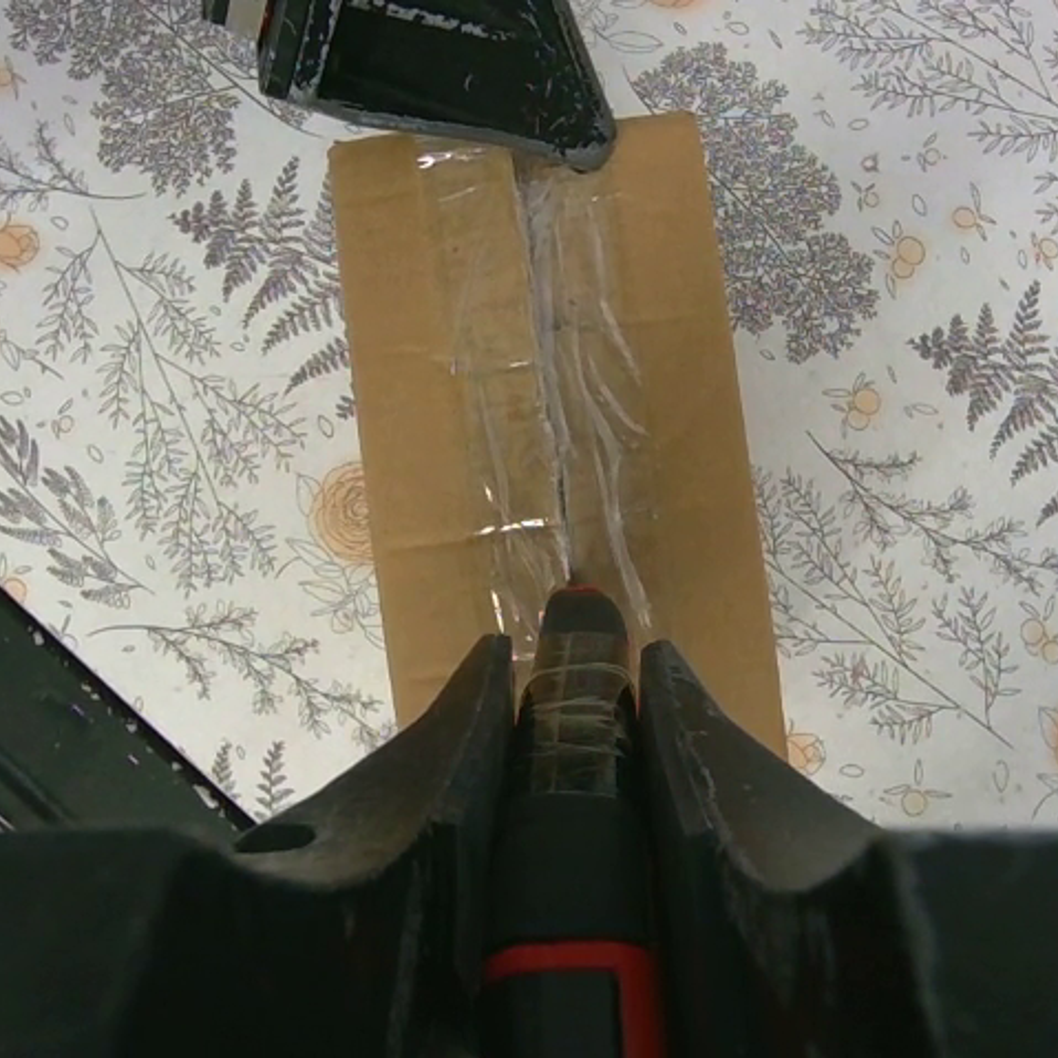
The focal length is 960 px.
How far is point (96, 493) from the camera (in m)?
0.363
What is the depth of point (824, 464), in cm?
35.8
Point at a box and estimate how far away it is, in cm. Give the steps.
Pixel: (531, 274)
Edge pixels: (365, 469), (742, 423)
Span in pixels = √((742 − 365)² + (469 − 423)²) = 380 px
True span ≈ 9.4 cm
Distance = focal length × true span ÷ span in pixels = 960 × 9.4 ÷ 380 = 23.7 cm
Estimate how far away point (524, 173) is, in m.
0.241
